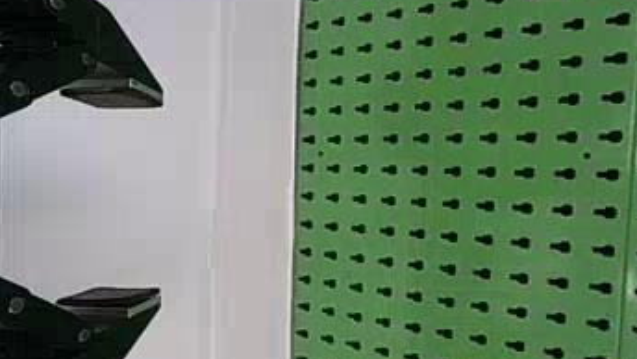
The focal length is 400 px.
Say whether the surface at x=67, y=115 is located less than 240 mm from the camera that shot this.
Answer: Nope.
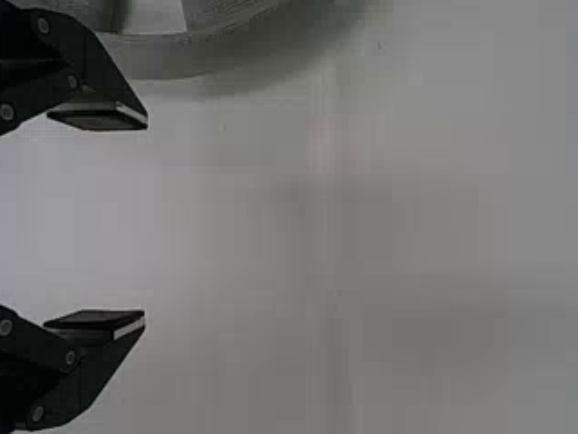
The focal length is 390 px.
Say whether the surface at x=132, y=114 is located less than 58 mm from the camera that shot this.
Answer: Nope.
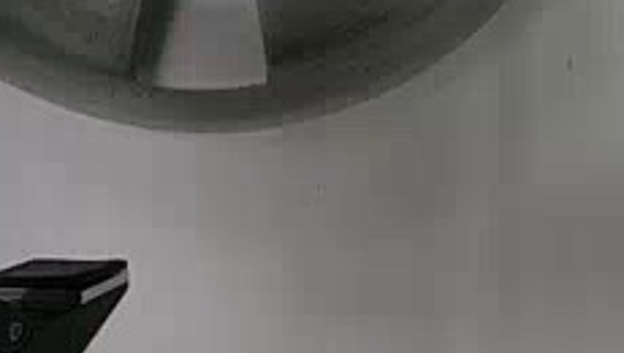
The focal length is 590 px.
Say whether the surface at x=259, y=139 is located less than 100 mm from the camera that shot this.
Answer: Nope.
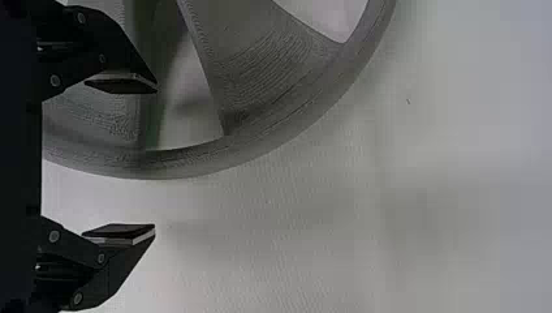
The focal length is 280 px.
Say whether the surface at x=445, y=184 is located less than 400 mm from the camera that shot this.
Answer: Yep.
